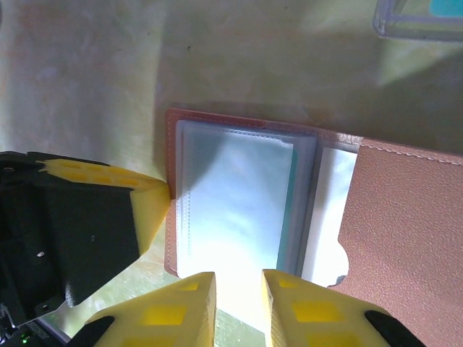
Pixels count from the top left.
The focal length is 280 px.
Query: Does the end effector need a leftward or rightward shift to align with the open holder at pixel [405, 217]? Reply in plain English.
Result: Right, no doubt.
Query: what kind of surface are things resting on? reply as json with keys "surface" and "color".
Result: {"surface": "flat mottled surface", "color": "greyish beige"}
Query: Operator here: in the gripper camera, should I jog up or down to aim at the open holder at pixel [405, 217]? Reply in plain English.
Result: Go up to aim at the open holder at pixel [405, 217].
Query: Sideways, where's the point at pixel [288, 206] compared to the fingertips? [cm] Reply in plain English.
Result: 2.1 centimeters right or so.
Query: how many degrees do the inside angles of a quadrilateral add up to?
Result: 360 degrees
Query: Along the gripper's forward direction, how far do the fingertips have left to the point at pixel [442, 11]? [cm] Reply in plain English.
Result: 3.4 centimeters ahead.
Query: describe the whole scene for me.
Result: a brown, stitched holder lies open on a mottled greyish-beige surface, with clear plastic sleeves on one side and a white piece sticking out near the middle. yellow gripper fingers reach in from the bottom, and another yellow and black part comes in from the left. part of a clear container with something teal in it shows at the top right.
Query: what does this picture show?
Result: an open brown leather-like holder with clear plastic sleeves lies on a mottled surface, with yellow and black gripper parts around it.
